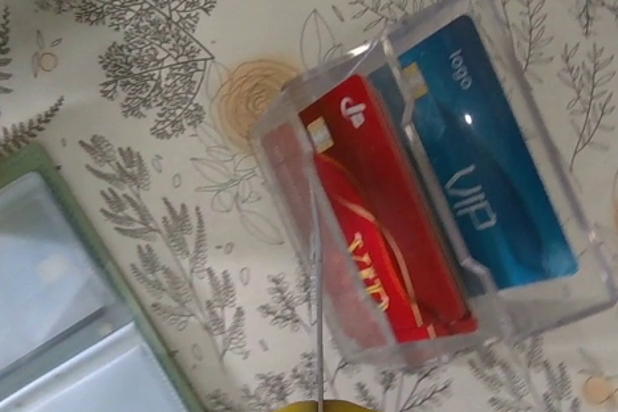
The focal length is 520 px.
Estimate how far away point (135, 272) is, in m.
0.21
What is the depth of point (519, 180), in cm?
15.6
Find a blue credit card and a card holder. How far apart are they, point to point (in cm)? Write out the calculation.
Blue credit card: pixel (464, 121), depth ≈ 16.0 cm
Card holder: pixel (491, 174), depth ≈ 16.0 cm
Difference in the image plane ≈ 1.8 cm
Depth difference = 16.0 - 16.0 = 0.0 cm
Total distance = sqrt(difference in the image plane^2 + depth difference^2) = sqrt(1.8^2 + 0.0^2) = 1.8 cm
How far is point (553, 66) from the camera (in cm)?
21.2
